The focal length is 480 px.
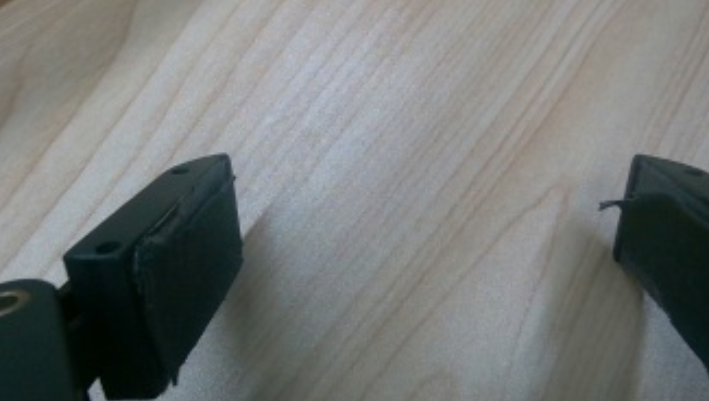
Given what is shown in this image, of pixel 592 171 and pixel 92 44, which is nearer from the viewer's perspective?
pixel 592 171

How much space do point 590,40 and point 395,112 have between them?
2.22 inches

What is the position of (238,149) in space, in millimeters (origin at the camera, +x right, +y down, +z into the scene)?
(-27, -12, 113)

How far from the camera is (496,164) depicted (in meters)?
0.107

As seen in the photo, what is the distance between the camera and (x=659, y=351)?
88mm

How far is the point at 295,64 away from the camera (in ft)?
0.400

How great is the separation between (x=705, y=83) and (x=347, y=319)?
10.6 centimetres

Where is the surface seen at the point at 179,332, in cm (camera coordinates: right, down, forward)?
(-2.6, 2.0, 7.3)

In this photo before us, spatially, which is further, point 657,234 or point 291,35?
point 291,35

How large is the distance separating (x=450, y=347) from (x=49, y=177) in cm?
9.7

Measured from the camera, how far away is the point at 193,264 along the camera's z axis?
7.7 centimetres

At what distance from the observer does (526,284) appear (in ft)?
0.312

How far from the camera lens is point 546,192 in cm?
10.3

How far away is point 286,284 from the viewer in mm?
99

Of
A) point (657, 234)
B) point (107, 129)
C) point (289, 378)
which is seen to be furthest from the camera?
point (107, 129)

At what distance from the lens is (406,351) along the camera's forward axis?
0.302 feet

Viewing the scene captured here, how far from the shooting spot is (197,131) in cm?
11.6

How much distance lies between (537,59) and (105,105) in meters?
0.109

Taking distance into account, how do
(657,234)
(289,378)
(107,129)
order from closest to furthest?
(657,234), (289,378), (107,129)

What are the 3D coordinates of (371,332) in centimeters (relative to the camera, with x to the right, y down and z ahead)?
(0.4, 2.6, 9.4)

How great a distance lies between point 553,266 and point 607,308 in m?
0.013

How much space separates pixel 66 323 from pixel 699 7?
0.160 meters

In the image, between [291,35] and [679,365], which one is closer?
[679,365]
